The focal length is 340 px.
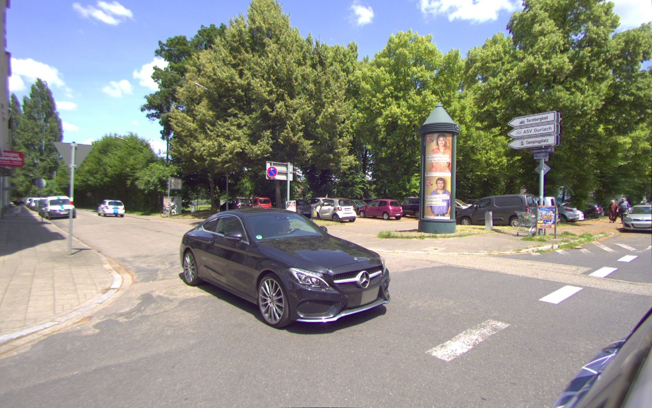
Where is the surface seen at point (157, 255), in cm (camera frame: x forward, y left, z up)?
(942, 458, -149)

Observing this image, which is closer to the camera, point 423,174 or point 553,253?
point 553,253

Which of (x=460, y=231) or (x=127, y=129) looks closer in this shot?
(x=460, y=231)

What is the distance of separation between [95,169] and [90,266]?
4316 cm

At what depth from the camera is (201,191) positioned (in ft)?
137

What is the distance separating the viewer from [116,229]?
53.9ft

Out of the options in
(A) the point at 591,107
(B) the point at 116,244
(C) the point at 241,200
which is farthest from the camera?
(C) the point at 241,200

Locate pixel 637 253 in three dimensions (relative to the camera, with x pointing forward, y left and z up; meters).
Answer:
(10.17, -9.54, -1.53)

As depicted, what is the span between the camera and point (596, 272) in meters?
7.31

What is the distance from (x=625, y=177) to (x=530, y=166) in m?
18.6

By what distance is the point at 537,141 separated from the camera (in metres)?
13.5

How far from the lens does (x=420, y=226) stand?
47.0 feet

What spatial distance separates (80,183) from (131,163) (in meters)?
30.3

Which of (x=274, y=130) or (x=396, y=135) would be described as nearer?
(x=274, y=130)

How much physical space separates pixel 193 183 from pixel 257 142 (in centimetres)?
2012

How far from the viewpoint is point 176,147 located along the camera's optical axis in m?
28.5

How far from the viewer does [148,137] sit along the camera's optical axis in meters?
38.0

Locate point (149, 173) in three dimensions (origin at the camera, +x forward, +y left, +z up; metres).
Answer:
(32.79, 16.77, 2.51)

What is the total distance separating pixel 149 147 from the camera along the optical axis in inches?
1661

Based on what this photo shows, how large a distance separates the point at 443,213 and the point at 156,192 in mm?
28741

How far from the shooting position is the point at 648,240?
13.4 meters

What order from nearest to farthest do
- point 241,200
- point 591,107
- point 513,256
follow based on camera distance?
1. point 513,256
2. point 591,107
3. point 241,200

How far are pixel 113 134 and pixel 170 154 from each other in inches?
739
